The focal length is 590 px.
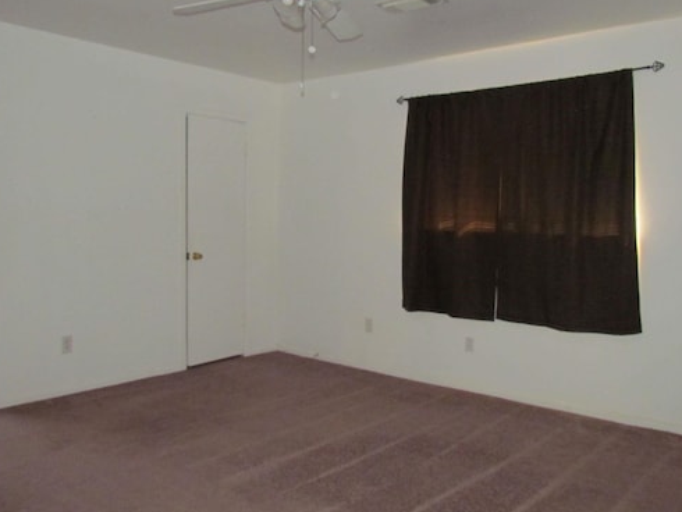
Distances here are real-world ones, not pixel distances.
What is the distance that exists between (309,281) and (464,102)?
6.83 ft

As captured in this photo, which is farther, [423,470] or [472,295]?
[472,295]

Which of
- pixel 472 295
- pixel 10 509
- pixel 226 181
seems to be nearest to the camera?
pixel 10 509

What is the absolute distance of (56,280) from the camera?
4.02 m

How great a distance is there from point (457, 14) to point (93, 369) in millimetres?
3401

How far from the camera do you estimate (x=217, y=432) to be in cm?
348

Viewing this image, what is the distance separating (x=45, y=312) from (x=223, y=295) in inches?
58.5

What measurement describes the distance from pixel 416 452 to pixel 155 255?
2528 mm

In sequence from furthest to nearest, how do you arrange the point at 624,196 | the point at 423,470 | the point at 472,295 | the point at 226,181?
1. the point at 226,181
2. the point at 472,295
3. the point at 624,196
4. the point at 423,470

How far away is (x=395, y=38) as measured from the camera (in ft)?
12.5

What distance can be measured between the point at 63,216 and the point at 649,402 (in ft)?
13.0

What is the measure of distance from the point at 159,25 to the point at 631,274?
10.7 feet

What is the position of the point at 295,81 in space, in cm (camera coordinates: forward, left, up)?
(527, 40, 156)

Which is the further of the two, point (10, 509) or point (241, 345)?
point (241, 345)

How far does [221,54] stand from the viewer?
434 centimetres

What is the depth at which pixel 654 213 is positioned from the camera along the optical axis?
3.51 m

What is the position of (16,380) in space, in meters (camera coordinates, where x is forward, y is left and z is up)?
(3.86, 2.13, -0.82)

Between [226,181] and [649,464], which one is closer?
[649,464]

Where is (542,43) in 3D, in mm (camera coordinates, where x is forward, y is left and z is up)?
(3883, -1327, 1401)

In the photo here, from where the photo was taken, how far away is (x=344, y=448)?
327cm

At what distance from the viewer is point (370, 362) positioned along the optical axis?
4.89 metres

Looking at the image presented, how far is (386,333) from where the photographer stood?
479 centimetres

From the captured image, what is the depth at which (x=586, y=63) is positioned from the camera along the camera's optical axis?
3722 mm
